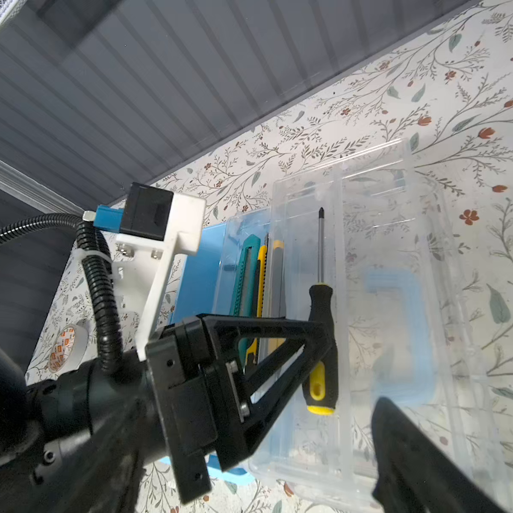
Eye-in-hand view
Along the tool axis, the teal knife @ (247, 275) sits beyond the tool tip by 0.215 m.
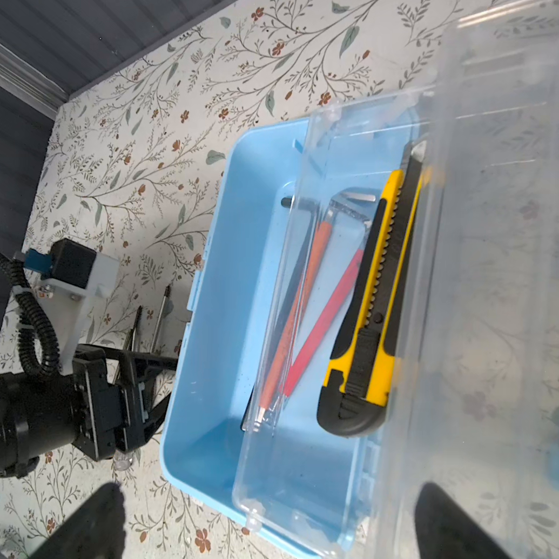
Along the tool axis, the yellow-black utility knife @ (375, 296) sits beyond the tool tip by 0.113 m.
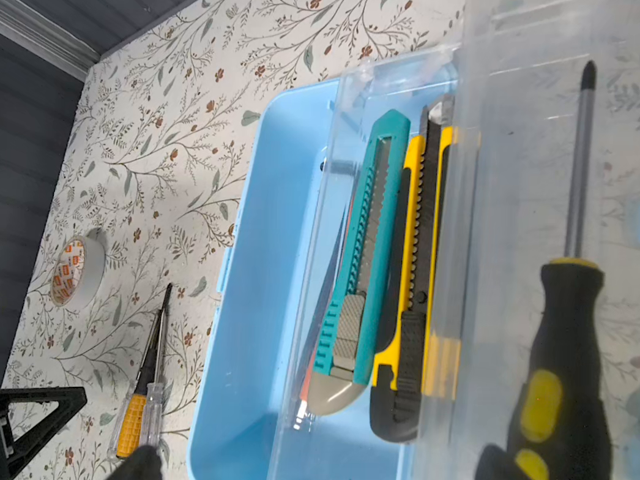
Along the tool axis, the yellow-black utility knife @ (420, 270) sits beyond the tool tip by 0.108 m.
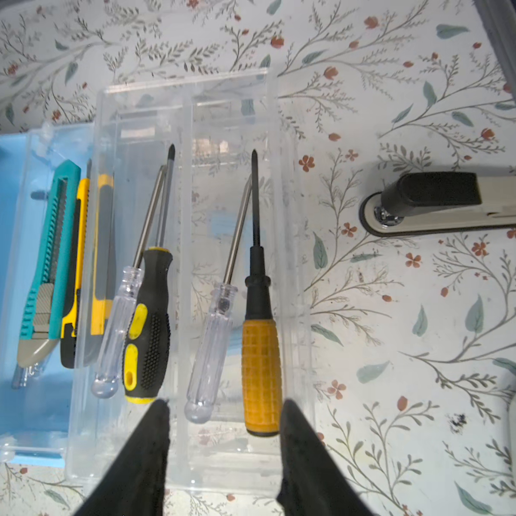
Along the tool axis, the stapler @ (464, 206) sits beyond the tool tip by 0.154 m.
